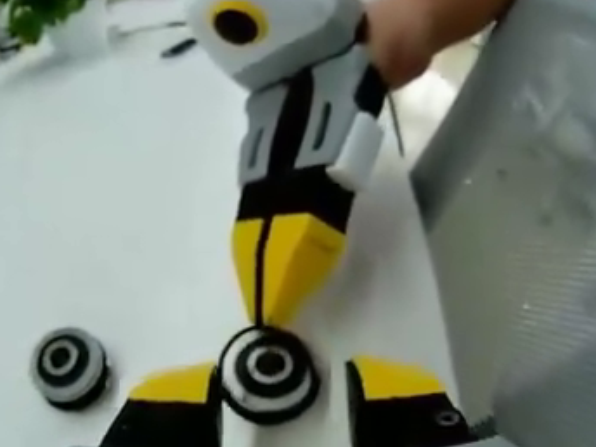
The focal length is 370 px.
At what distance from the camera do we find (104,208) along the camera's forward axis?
258 millimetres

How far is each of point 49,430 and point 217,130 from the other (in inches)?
11.65

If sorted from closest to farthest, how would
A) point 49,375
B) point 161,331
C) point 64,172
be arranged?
point 49,375 → point 161,331 → point 64,172

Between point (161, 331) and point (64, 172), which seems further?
point (64, 172)

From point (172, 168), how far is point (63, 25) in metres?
0.577

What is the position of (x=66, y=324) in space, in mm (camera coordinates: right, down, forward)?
(-133, 62, 179)

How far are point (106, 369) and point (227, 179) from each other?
17.6cm

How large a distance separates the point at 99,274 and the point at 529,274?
0.264 m

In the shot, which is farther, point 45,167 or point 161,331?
point 45,167

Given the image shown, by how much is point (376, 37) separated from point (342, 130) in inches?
3.17

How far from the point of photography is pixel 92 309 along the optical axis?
0.621 feet

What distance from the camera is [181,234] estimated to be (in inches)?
9.38

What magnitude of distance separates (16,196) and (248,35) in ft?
0.888

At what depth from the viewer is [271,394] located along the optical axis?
0.143m

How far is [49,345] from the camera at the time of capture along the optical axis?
148mm

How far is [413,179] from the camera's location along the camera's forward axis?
30.4 centimetres

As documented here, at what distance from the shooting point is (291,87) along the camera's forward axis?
185mm

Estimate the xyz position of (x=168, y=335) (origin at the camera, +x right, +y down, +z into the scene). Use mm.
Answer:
(-68, 60, 181)

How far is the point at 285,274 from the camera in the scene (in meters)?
0.145

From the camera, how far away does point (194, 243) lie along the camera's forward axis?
233mm

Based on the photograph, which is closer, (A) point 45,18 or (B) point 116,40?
(A) point 45,18

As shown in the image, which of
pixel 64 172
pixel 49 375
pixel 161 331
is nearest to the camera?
pixel 49 375

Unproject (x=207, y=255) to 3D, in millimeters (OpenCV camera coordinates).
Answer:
(-57, 20, 225)
